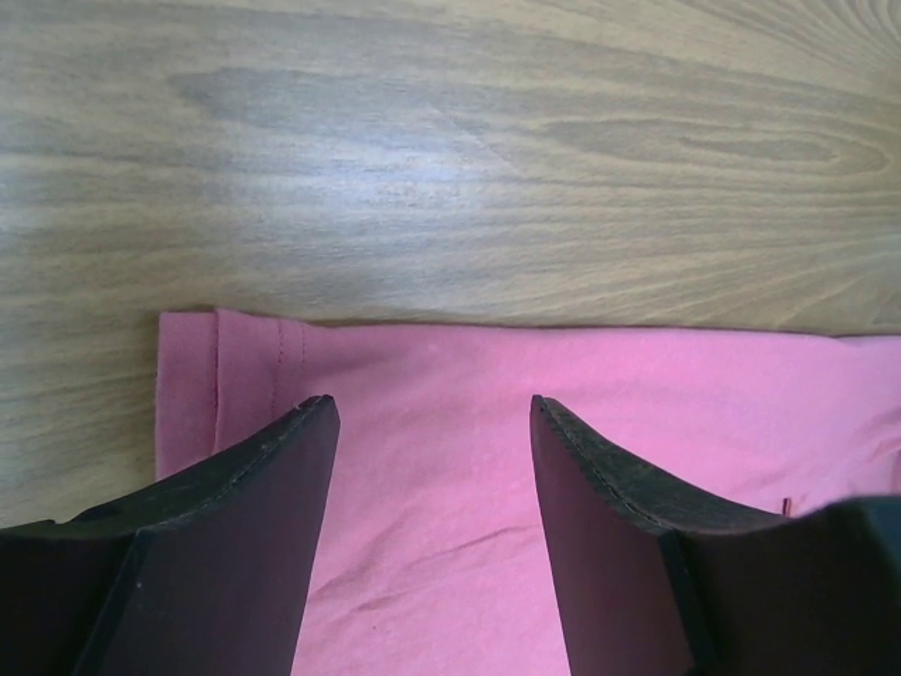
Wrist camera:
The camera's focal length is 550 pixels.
The horizontal offset in the image from the tool tip to the cloth located at [432, 583] is three millimetres left.
